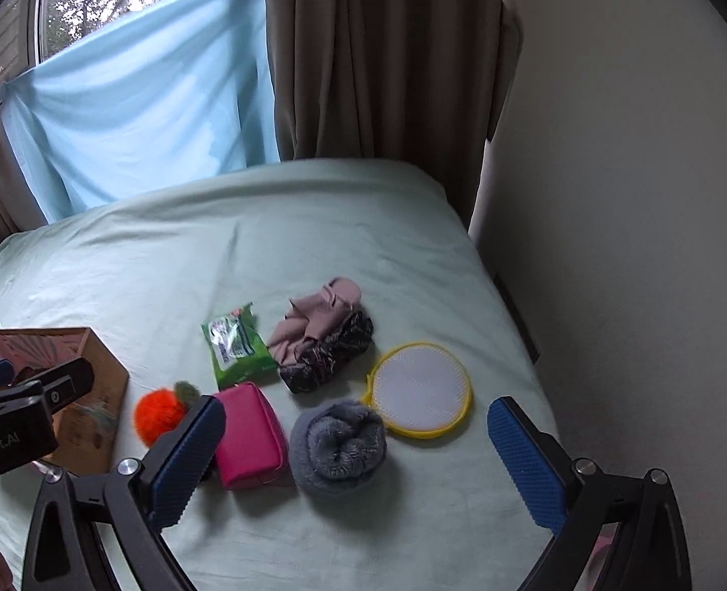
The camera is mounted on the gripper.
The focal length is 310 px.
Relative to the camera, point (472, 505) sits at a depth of 21.5 cm.
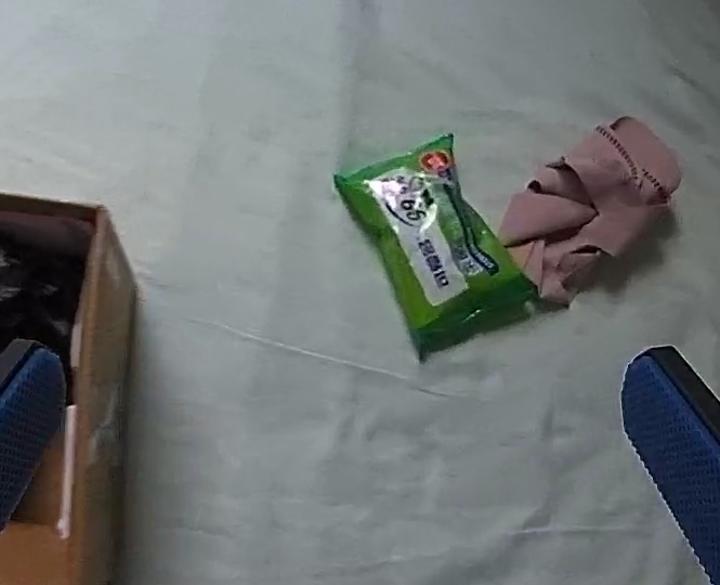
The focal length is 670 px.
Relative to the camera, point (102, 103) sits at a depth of 35.7 cm.
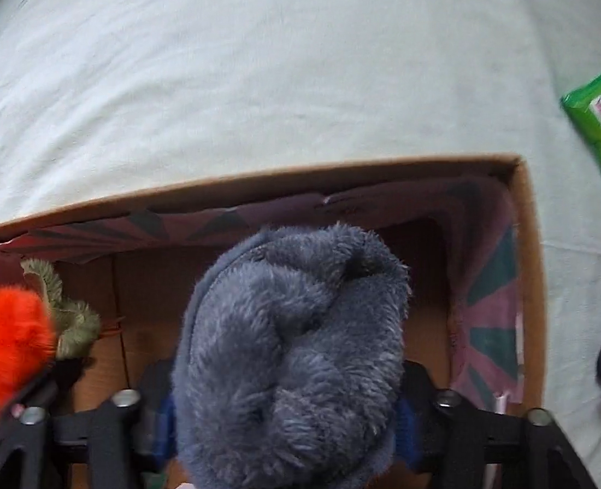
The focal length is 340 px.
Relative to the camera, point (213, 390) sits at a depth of 6.5 cm.
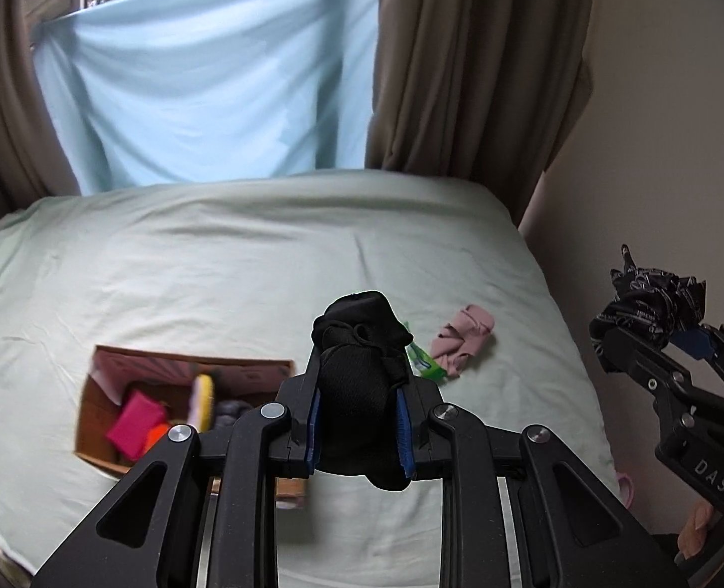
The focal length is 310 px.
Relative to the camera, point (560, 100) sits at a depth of 54.3 cm.
